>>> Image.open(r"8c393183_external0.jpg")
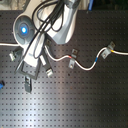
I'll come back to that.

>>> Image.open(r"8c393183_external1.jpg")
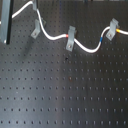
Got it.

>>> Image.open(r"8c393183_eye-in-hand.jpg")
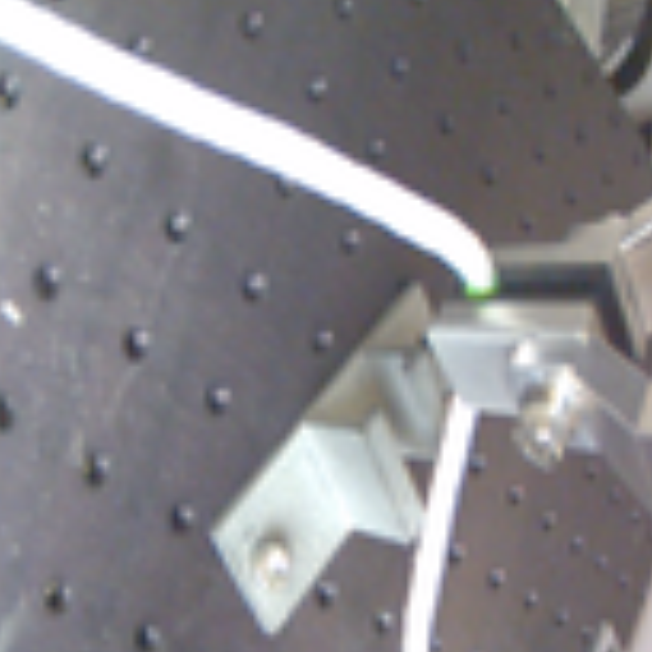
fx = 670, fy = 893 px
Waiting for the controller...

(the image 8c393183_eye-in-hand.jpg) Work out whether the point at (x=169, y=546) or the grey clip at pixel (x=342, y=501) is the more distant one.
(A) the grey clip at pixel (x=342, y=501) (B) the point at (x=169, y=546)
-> A
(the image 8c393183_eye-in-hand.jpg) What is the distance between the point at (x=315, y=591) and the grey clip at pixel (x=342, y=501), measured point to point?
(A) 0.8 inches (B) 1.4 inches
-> A
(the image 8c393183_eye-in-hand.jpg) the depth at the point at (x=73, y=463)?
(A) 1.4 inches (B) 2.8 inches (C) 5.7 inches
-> C
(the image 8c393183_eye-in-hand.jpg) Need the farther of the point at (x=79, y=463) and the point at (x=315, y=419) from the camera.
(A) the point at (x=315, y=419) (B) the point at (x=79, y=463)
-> A
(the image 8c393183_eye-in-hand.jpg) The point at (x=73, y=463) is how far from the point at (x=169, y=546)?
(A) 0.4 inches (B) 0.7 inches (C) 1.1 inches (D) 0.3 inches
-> C
